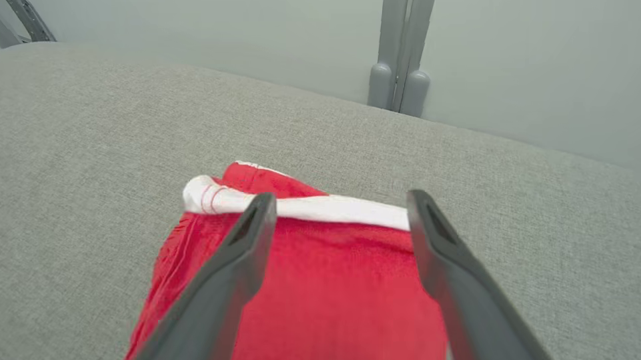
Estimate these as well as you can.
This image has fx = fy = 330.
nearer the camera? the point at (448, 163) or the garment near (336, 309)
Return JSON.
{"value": "garment near (336, 309)"}
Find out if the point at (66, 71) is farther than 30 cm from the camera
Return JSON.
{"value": true}
